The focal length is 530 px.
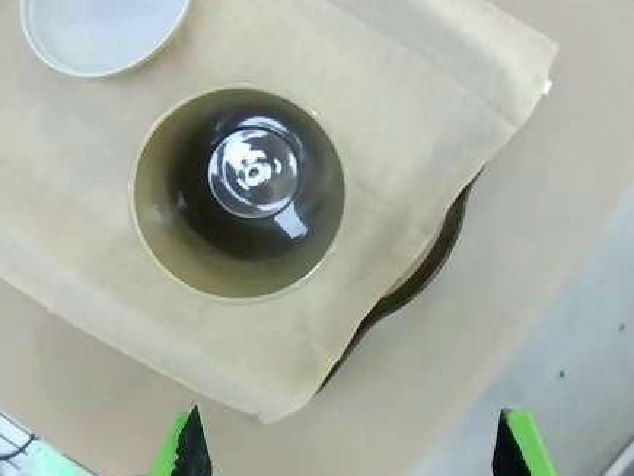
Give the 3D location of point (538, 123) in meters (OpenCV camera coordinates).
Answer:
(0.167, -0.090, 0.372)

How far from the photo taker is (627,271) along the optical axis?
1421 millimetres

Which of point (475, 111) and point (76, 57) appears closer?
point (76, 57)

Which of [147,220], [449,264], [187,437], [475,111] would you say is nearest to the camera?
[187,437]

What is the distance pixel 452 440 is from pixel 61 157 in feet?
4.68

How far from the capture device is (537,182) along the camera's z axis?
0.38 m

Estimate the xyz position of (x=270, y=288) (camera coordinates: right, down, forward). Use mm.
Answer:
(-19, 21, 218)

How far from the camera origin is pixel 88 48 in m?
0.31

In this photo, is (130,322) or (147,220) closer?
(147,220)

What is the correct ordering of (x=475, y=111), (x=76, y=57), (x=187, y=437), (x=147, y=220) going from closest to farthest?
(x=187, y=437), (x=147, y=220), (x=76, y=57), (x=475, y=111)

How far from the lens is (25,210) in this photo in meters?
0.34

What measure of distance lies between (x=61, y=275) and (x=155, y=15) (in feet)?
0.64

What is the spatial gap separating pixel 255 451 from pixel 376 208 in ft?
0.71

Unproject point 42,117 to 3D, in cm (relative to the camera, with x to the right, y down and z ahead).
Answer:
(-19.4, -8.8, 33.6)

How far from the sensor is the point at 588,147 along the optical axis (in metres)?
0.38

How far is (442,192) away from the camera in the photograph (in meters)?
0.36

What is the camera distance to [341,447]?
407mm

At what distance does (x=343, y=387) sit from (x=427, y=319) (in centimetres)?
8.4

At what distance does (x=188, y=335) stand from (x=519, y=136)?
0.28m

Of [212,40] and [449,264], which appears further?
[449,264]

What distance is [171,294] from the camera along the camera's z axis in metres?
0.36

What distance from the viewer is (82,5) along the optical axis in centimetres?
30.4

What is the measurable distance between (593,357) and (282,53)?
4.941ft
